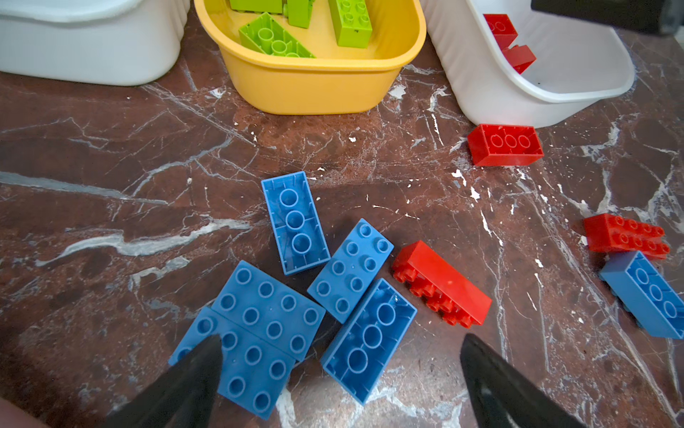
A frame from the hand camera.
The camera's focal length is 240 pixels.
Q: Compared with the jaws, is the blues seen at (296, 222) on the left or the right?
A: Left
Q: How far must the end effector move forward until its tips are level with the blues seen at (296, 222)?
A: 9.0 centimetres
Q: How much should the hand move up or down, in its own frame, to line up with the blues seen at (296, 222)?
A: Up by 0.5 centimetres
